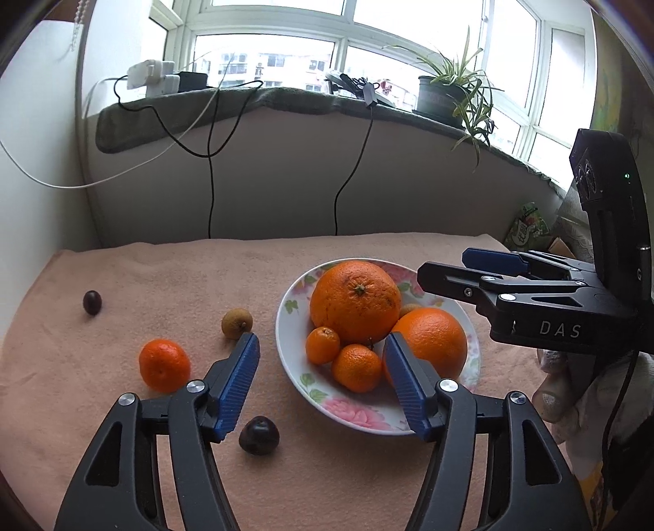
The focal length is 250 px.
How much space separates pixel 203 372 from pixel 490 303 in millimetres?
196

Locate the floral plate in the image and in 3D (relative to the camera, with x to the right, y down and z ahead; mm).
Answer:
(356, 413), at (22, 91, 142)

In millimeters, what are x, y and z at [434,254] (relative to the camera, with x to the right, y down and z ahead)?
(171, -26, 355)

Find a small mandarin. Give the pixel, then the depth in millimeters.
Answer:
[322, 345], 165 millimeters

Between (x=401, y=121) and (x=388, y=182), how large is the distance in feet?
0.422

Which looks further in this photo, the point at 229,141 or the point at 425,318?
the point at 229,141

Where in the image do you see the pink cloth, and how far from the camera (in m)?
[164,270], 0.244 m

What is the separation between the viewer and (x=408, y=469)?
0.418 ft

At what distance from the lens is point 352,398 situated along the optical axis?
0.158 metres

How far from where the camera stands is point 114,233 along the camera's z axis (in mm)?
371

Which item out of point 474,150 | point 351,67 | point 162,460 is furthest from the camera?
point 351,67

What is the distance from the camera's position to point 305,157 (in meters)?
0.398

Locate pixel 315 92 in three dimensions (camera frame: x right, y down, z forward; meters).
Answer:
(-0.011, -0.300, 0.342)

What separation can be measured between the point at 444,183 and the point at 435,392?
56.4 cm

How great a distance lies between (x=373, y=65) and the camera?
2.954 ft

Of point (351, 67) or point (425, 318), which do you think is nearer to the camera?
point (425, 318)

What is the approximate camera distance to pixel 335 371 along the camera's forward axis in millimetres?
164

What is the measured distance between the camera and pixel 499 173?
1.762 feet

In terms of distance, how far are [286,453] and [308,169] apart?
409mm

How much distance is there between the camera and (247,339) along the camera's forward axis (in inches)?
4.41
